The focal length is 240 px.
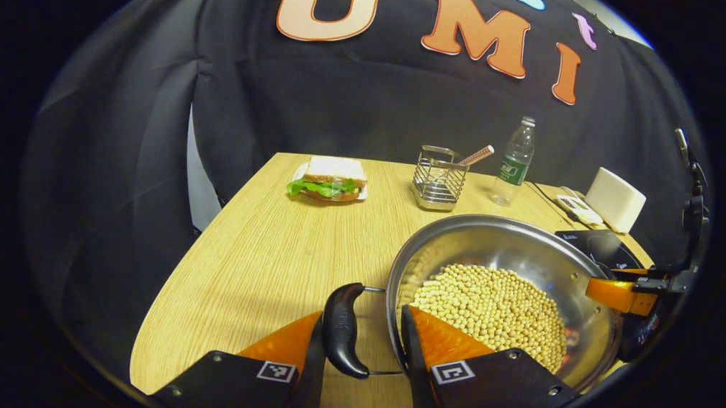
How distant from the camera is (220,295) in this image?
7.33 inches

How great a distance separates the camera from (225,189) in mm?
707

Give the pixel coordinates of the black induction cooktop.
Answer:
(603, 248)

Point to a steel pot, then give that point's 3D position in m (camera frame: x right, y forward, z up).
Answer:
(499, 241), at (0.169, 0.247, -0.053)

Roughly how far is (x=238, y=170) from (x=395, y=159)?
0.525m

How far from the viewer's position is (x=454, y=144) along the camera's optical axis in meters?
0.663

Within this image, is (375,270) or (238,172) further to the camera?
(238,172)

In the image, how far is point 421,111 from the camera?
0.602 meters

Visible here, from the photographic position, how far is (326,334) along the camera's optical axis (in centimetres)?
10.3

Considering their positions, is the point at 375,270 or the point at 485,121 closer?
the point at 375,270

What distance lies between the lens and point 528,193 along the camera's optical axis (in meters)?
0.545

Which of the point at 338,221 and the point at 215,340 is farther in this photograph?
the point at 338,221

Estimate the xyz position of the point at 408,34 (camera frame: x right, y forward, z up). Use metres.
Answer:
(0.127, 0.456, 0.527)

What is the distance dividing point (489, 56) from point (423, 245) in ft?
2.280

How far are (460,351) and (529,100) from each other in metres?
0.836

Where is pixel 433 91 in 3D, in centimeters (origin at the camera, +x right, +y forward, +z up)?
(20.2, 56.0, 36.4)

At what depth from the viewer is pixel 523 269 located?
0.789ft

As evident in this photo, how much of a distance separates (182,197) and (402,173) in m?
0.659

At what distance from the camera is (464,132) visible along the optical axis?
63.6 cm
